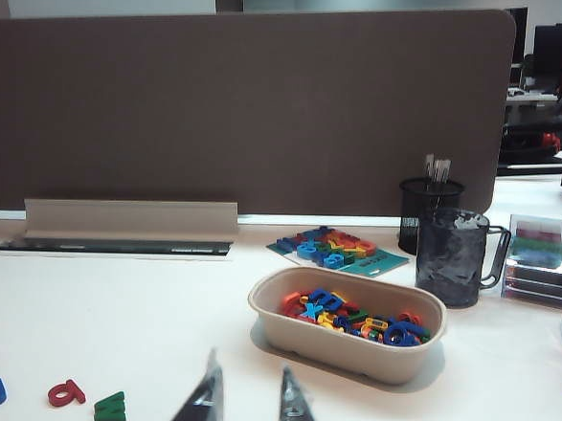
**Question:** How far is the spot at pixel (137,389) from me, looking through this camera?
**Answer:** The spot at pixel (137,389) has a depth from the camera of 38.5 cm.

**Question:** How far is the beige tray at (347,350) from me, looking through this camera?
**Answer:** The beige tray at (347,350) has a depth from the camera of 37.9 cm.

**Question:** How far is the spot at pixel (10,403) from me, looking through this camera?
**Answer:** The spot at pixel (10,403) has a depth from the camera of 37.1 cm.

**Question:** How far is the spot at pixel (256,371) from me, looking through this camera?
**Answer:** The spot at pixel (256,371) has a depth from the camera of 40.4 cm.

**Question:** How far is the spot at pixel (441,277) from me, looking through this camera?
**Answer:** The spot at pixel (441,277) has a depth from the camera of 50.0 cm.

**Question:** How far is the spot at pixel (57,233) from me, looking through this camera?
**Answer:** The spot at pixel (57,233) has a depth from the camera of 75.0 cm.

